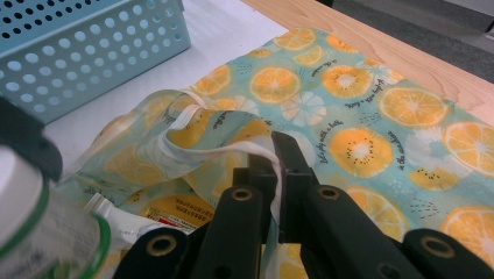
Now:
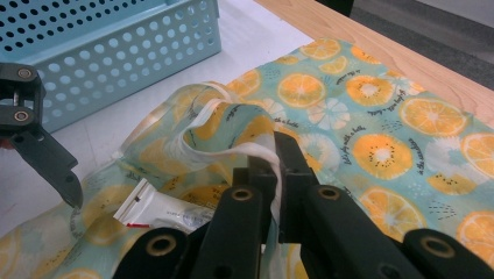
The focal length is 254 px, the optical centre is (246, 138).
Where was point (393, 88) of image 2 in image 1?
[371, 78]
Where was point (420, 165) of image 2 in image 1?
[400, 160]
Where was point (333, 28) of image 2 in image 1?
[310, 17]
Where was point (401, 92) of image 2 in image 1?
[379, 81]
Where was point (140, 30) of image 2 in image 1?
[94, 28]
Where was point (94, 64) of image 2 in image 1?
[46, 68]
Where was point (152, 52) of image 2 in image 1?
[111, 52]
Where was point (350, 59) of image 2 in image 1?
[325, 49]
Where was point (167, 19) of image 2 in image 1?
[124, 14]
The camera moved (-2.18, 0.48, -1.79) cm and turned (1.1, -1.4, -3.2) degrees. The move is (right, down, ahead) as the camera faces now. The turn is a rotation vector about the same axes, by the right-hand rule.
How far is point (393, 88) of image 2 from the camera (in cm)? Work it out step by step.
Same point in image 1: (371, 78)
Lens distortion: small
With the camera's turn undone = (371, 78) rotated by (-1.1, 1.4, 3.2) degrees = (381, 90)
Parallax in x = 381 - 393 = -12 px
Pixels from centre = 381 - 246 = 135 px
Depth = (focal length · move right - pixels from centre · move ahead) / parallax = (254 · (-2.18) - 135 · (-1.79)) / (-12) = (-553.72 - (-241.65)) / (-12) = -312.07 / (-12) = 26.0 cm
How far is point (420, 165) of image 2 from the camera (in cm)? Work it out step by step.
Same point in image 1: (400, 160)
Lens distortion: small
With the camera's turn undone = (400, 160) rotated by (-1.1, 1.4, 3.2) degrees = (407, 174)
Parallax in x = 407 - 420 = -13 px
Pixels from centre = 407 - 246 = 161 px
Depth = (focal length · move right - pixels from centre · move ahead) / parallax = (254 · (-2.18) - 161 · (-1.79)) / (-13) = (-553.72 - (-288.19)) / (-13) = -265.53 / (-13) = 20.4 cm
